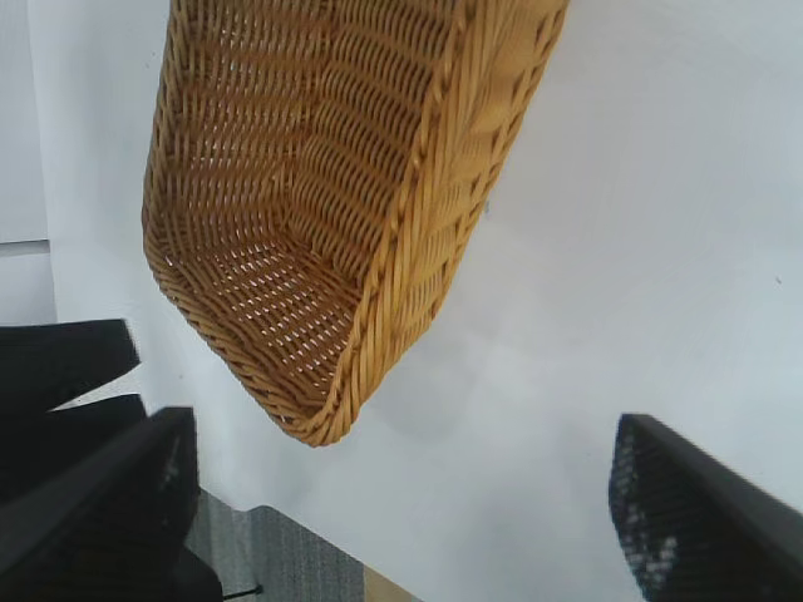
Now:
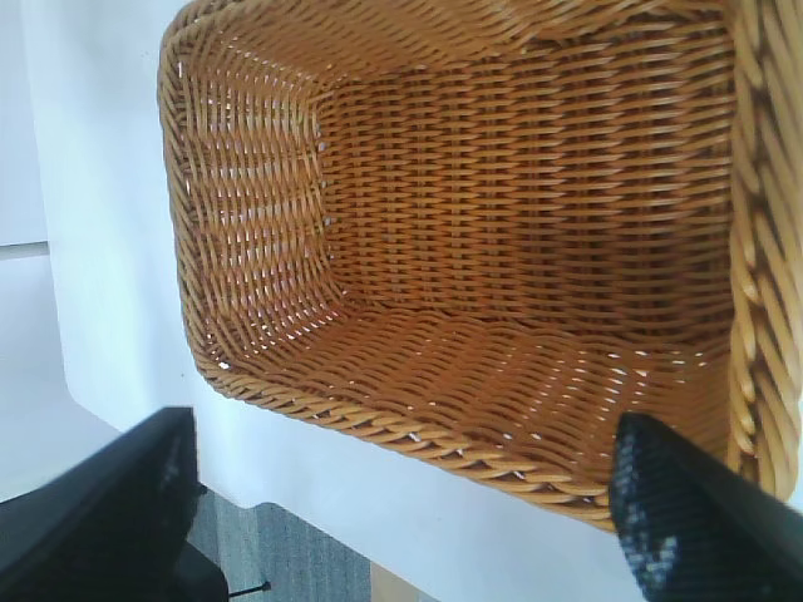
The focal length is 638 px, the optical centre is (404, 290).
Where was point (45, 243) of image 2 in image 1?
[46, 242]
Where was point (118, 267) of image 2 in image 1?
[118, 266]
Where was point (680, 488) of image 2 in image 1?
on the gripper
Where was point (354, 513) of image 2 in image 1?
[349, 515]
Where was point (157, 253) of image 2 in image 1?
hidden
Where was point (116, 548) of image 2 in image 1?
on the gripper
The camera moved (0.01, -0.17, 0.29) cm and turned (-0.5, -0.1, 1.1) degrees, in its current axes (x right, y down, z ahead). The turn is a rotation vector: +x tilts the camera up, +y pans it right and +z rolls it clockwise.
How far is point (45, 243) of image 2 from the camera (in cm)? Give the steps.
Same point in image 1: (46, 242)
Lens distortion: small
Without the rotation = (46, 242) rotated by (0.5, 0.1, -1.1) degrees = (46, 243)
Disparity in x = 46 − 45 = 1 px, too small to triangulate
Estimated depth ≈ 80.3 cm
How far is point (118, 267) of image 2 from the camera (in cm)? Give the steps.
Same point in image 1: (118, 266)
Lens distortion: small
Without the rotation = (118, 266) rotated by (0.5, 0.1, -1.1) degrees = (119, 266)
Disparity in x = 119 − 118 = 1 px, too small to triangulate
Estimated depth ≈ 63.0 cm
